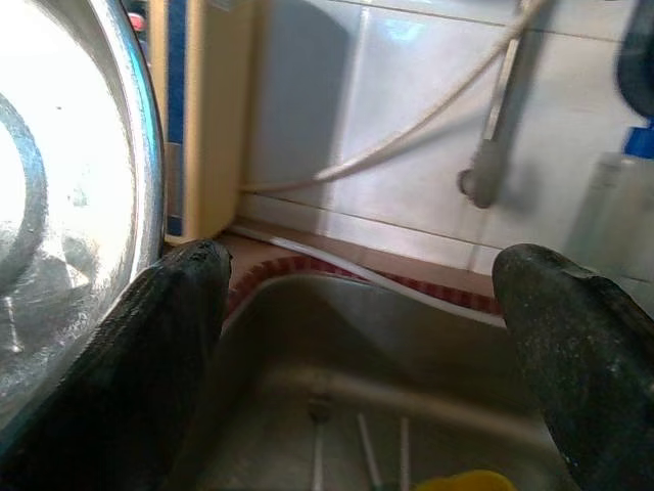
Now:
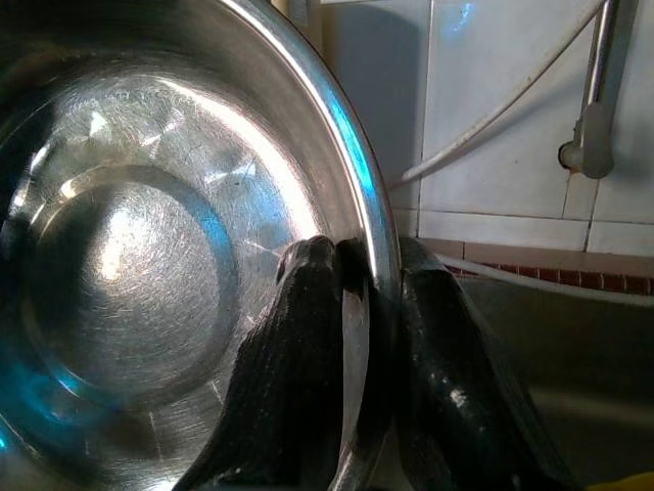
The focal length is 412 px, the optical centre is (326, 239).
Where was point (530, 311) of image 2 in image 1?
[409, 320]
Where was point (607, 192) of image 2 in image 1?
[494, 221]
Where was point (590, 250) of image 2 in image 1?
[473, 270]
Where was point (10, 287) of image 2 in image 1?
out of view
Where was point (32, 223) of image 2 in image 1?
out of view
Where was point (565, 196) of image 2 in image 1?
[459, 219]
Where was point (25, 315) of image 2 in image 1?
out of view
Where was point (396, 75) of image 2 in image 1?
[323, 76]
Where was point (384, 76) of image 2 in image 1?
[311, 75]
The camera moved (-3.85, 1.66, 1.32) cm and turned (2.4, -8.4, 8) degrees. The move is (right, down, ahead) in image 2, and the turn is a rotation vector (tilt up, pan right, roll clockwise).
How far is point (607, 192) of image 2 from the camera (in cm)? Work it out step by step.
Same point in image 1: (494, 221)
Lens distortion: small
Corrected for the turn = (494, 221) rotated by (-2.4, 8.4, -8) degrees = (565, 208)
Disparity in x = 565 - 607 = -42 px
Pixels from centre = 565 - 326 = 239 px
Depth = (focal length * move right - pixels from centre * move ahead) / disparity = (412 * (-3.85) - 239 * 1.32) / (-42) = (-1586.2 - 315.48) / (-42) = -1901.68 / (-42) = 45.3 cm
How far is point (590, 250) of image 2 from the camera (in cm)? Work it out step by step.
Same point in image 1: (473, 270)
Lens distortion: small
Corrected for the turn = (473, 270) rotated by (-2.4, 8.4, -8) degrees = (550, 263)
Disparity in x = 550 - 590 = -40 px
Pixels from centre = 550 - 326 = 224 px
Depth = (focal length * move right - pixels from centre * move ahead) / disparity = (412 * (-3.85) - 224 * 1.32) / (-40) = (-1586.2 - 295.68) / (-40) = -1881.88 / (-40) = 47.0 cm
